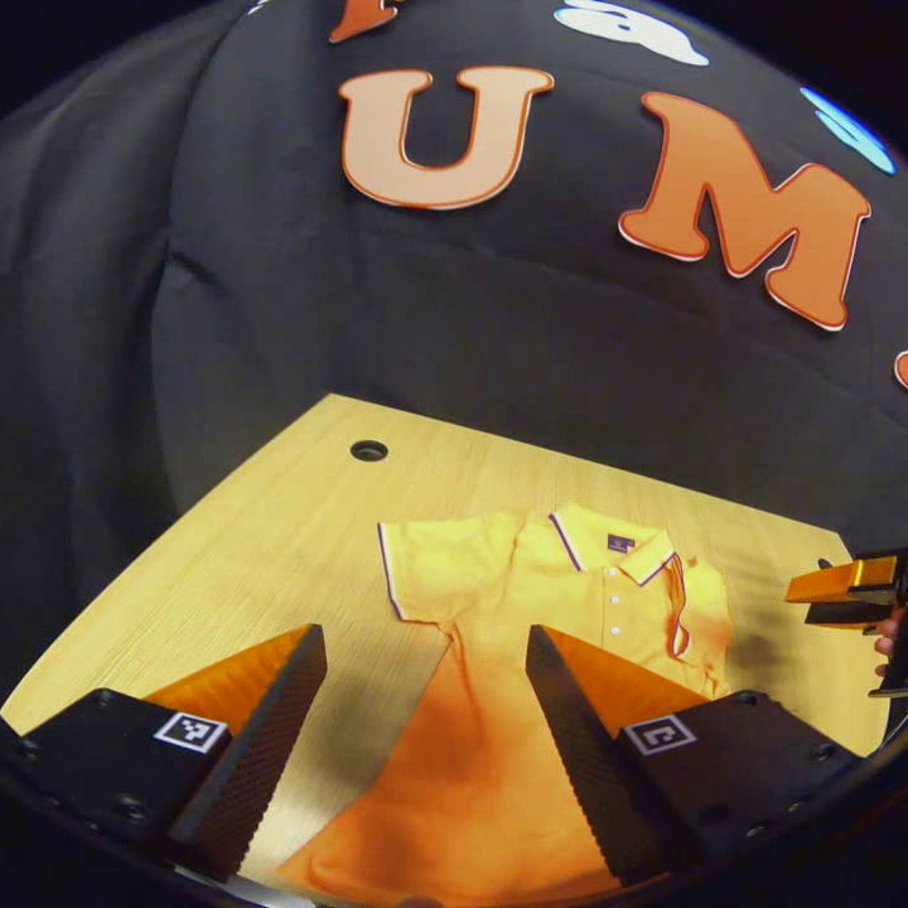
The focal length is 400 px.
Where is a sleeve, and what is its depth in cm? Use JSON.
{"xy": [445, 556], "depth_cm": 42.6}
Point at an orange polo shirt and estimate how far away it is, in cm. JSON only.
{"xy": [479, 758], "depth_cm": 22.7}
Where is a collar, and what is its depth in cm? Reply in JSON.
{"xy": [585, 527], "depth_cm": 47.3}
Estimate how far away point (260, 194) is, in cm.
48.4
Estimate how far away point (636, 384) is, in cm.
53.4
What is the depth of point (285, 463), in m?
0.535
